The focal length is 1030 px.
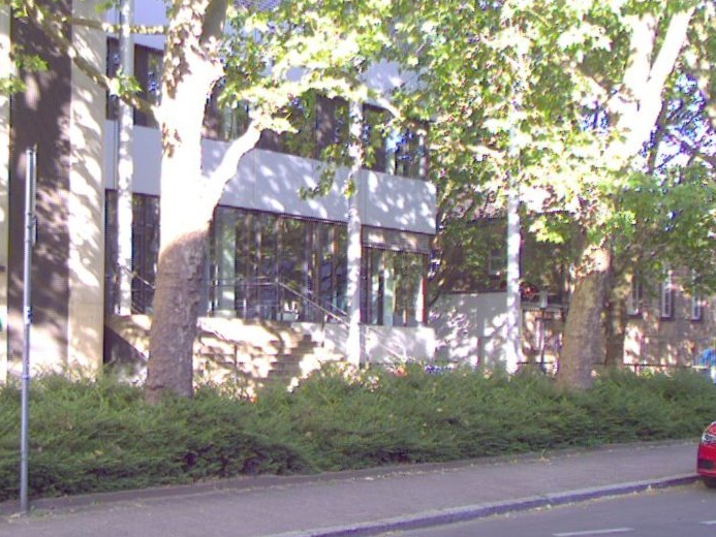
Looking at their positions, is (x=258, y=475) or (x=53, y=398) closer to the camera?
(x=53, y=398)

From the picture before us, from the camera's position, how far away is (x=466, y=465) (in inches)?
552

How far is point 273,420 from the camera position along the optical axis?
12031 millimetres

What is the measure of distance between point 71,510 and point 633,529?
5211 mm

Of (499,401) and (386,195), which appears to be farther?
(386,195)

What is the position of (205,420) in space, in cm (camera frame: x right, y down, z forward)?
(-166, 159, 1101)

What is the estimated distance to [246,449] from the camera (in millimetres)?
11269

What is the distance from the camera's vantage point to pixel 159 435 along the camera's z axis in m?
10.5

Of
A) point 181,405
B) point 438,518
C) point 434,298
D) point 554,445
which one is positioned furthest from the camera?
point 434,298

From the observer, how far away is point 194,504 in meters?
9.68

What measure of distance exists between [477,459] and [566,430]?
2.59m

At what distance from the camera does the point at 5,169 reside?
1780cm

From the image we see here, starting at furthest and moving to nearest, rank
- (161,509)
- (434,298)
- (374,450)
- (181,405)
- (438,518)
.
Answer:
(434,298) → (374,450) → (181,405) → (438,518) → (161,509)

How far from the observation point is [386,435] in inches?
517

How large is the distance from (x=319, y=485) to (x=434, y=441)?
9.75 ft

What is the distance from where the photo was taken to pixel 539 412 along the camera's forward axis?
16.3m

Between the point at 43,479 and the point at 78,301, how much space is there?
10060 millimetres

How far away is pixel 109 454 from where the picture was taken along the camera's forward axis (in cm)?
976

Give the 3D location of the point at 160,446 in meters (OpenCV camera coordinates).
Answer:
(-2.02, 1.76, 10.30)

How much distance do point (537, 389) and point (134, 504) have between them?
925 centimetres

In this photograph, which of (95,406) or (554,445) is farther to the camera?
(554,445)

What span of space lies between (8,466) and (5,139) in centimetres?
1028

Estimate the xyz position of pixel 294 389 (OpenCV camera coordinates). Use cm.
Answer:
(-87, 161, 1411)
